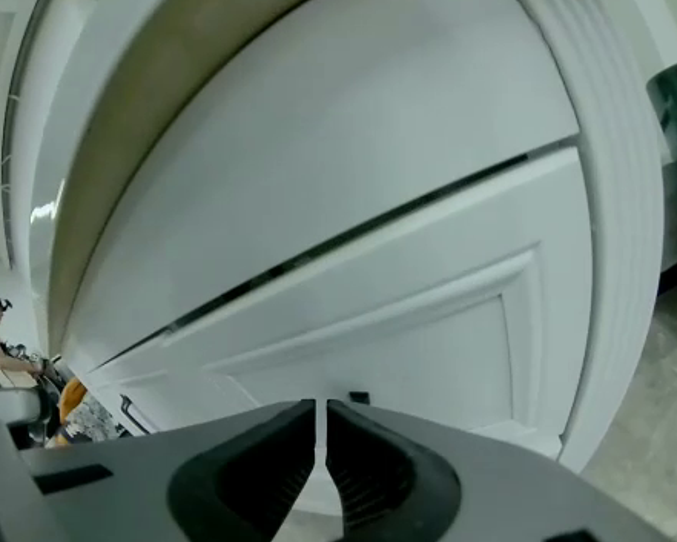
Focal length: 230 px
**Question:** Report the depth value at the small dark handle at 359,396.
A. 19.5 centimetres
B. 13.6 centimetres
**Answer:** B.

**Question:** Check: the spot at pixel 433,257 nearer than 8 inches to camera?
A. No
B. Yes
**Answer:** B.

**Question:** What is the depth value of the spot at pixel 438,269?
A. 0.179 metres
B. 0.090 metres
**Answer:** B.

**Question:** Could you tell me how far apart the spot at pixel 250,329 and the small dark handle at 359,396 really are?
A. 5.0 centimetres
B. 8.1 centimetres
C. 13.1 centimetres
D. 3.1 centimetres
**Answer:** B.

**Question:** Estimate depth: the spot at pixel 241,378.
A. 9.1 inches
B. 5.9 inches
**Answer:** B.

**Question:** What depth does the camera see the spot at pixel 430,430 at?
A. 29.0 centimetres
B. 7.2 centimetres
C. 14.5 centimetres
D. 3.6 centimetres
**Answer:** B.

